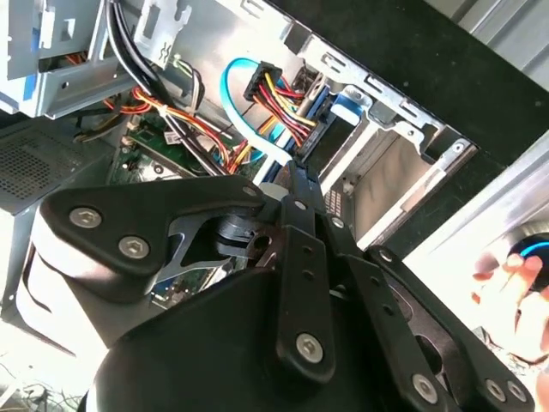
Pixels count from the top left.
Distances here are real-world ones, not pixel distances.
Q1. What's the length of the vector from pixel column 253, row 210 to pixel column 433, row 133? Roughly is fine. Reply in plain English.
A1. approx 12 centimeters

Q2. Give the depth of pixel column 207, row 246 relative to the camera. Roughly is fine. Reply in plain English.
A2. It's about 11 centimeters away.

Q3. How much distance separates the camera from pixel column 239, row 136? Roughly is fine. Reply in plain English.
A3. I'd say 37 centimeters.

Q4. closest to cam between pixel column 253, row 210 and pixel column 240, row 316? Reply in plain English.
A4. Pixel column 240, row 316.

Q5. Please give distance of pixel column 240, row 316 from pixel column 457, row 374. Roughly is fine. Reply in plain English.
A5. It comes to 6 centimeters.

